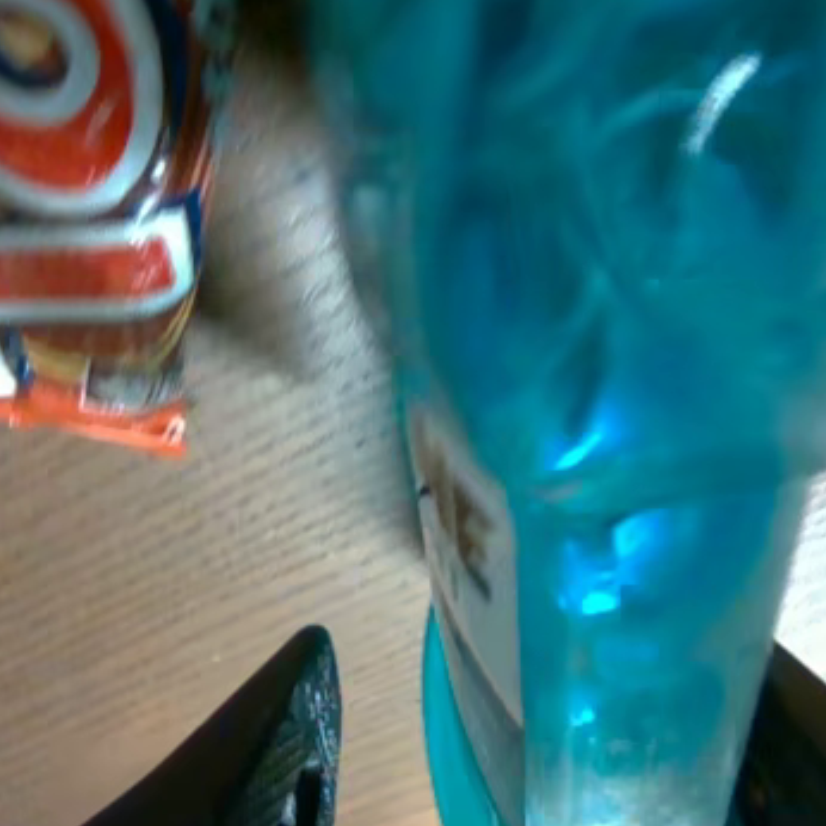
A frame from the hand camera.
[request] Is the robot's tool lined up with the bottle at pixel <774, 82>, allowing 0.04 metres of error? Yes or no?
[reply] no
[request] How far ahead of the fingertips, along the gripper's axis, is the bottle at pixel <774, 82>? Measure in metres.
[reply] 0.033 metres
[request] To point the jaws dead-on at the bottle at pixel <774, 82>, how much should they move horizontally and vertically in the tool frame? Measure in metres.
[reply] right by 0.035 metres and up by 0.067 metres
